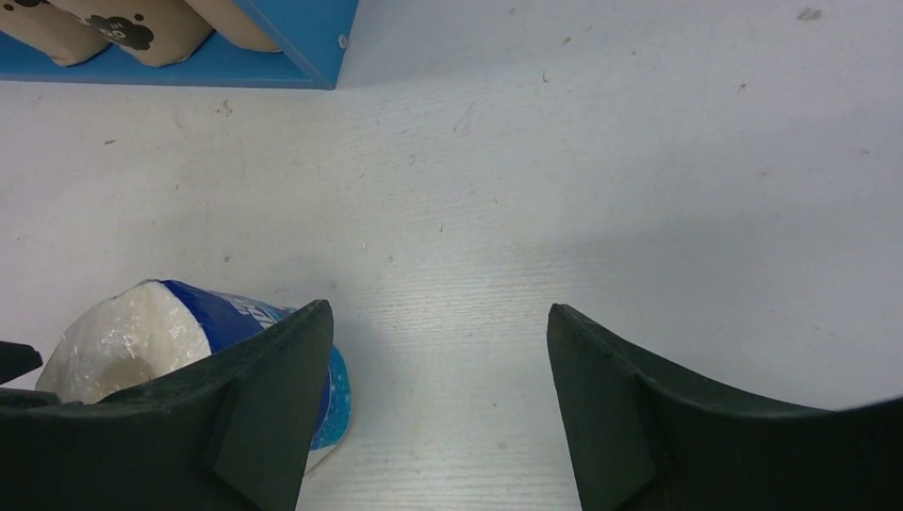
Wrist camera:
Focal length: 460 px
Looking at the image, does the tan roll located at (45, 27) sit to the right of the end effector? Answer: no
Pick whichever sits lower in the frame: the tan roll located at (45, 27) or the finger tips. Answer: the finger tips
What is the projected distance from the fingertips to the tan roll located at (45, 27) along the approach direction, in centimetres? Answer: 30.1 centimetres
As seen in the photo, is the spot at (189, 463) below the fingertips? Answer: yes
